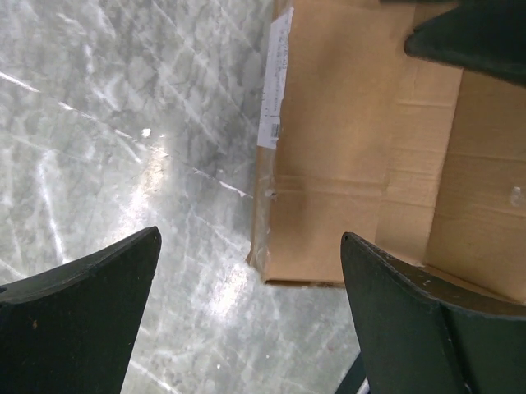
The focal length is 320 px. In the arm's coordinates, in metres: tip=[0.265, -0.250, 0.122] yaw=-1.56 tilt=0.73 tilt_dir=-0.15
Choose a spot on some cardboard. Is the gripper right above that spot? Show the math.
Cardboard: pixel (370, 111)
Spot straight below the gripper: (235, 199)
Gap right in the picture: about 0.073 m
Gap up in the picture: about 0.062 m
Picture right, in the arm's axes = (cos(yaw), sin(yaw)) = (cos(-1.56), sin(-1.56)) = (0.011, -1.000)
Picture up, in the arm's axes = (-sin(yaw), cos(yaw)) = (1.000, 0.011)
Move = gap right * picture right + gap up * picture up = 0.073 * (0.011, -1.000) + 0.062 * (1.000, 0.011) = (0.063, -0.072) m
Target = tip + move = (0.265, -0.250) + (0.063, -0.072) = (0.328, -0.322) m
Distance to move = sqrt(0.063^2 + (-0.072)^2) = 0.096 m
Lined up (within 0.02 m)? 0.096 >= 0.02, so no
